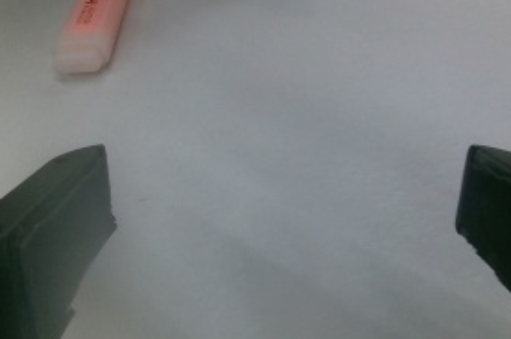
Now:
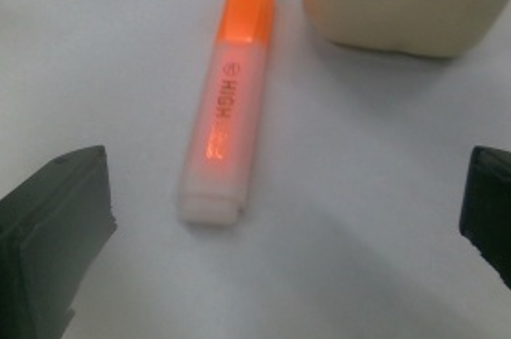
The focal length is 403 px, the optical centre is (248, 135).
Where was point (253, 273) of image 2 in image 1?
[115, 100]
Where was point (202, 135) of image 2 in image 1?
[73, 14]
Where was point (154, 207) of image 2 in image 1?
[36, 74]
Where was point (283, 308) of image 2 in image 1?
[137, 117]
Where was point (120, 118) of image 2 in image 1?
[12, 27]
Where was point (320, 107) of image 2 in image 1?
[175, 3]
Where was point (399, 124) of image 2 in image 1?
[235, 6]
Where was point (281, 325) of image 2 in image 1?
[134, 126]
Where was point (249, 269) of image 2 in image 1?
[112, 99]
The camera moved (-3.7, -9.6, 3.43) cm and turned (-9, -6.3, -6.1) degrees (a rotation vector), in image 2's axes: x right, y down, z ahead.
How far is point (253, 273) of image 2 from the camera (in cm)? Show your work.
Match in image 1: (115, 100)
Lens distortion: small
Without the rotation = (115, 100) rotated by (9, 6.3, 6.1) degrees = (167, 25)
Shift in y = 25 − 273 = -248 px
Pixels from centre = 25 − 135 = -110 px
Depth = (focal length × move down − pixels from centre × move ahead) ÷ shift = (403 × (-9.6) − (-110) × 3.43) ÷ (-248) = (-3868.8 − (-377.3)) ÷ (-248) = -3491.5 ÷ (-248) = 14.1 cm
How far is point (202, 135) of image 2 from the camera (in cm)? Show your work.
Match in image 1: (73, 14)
Lens distortion: small
Without the rotation = (73, 14) rotated by (9, 6.3, 6.1) degrees = (131, -69)
Shift in y = -69 − 135 = -204 px
Pixels from centre = -69 − 135 = -204 px
Depth = (focal length × move down − pixels from centre × move ahead) ÷ shift = (403 × (-9.6) − (-204) × 3.43) ÷ (-204) = (-3868.8 − (-699.72)) ÷ (-204) = -3169.08 ÷ (-204) = 15.5 cm
